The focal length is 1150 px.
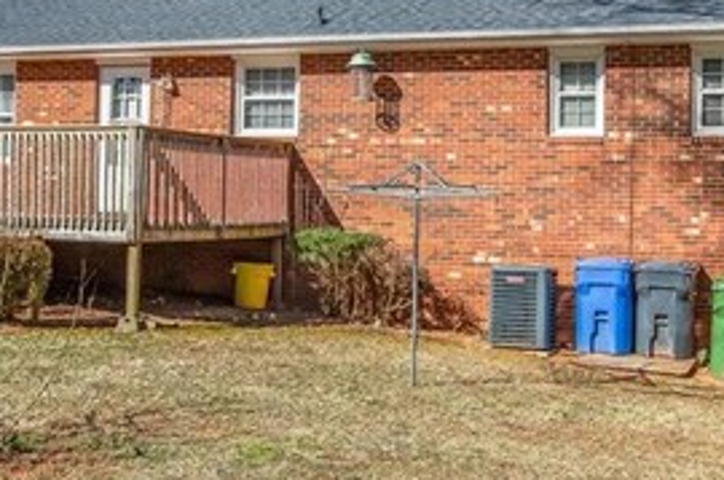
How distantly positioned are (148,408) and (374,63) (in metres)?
6.51

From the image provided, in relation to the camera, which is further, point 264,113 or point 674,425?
point 264,113

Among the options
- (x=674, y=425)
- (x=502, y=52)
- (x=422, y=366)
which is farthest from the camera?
(x=502, y=52)

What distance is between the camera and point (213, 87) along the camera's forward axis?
1482cm

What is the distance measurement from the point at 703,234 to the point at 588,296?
1.44 metres

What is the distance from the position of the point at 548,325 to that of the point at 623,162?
1.99 metres

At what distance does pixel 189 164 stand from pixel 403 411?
508 centimetres

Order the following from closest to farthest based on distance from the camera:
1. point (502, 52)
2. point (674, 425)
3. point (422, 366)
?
1. point (674, 425)
2. point (422, 366)
3. point (502, 52)

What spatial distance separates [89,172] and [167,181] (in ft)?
2.74

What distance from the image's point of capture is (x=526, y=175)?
13065mm

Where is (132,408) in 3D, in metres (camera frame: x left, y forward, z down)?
(1.64, 8.46, 1.20)

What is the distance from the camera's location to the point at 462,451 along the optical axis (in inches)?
302

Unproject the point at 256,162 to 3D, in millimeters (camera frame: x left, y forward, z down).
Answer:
(1269, 13864, -946)

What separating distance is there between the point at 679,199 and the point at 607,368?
2.24m

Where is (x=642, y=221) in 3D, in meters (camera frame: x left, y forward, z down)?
(-3.06, 12.46, -0.21)

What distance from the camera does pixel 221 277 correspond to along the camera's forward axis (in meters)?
15.0

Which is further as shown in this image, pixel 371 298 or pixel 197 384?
pixel 371 298

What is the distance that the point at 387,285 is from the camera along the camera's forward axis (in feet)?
44.6

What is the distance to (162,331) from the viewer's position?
40.8 ft

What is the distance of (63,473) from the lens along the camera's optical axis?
663 cm

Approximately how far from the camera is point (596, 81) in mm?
12824

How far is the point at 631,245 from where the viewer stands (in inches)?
492

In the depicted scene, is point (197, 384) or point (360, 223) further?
point (360, 223)
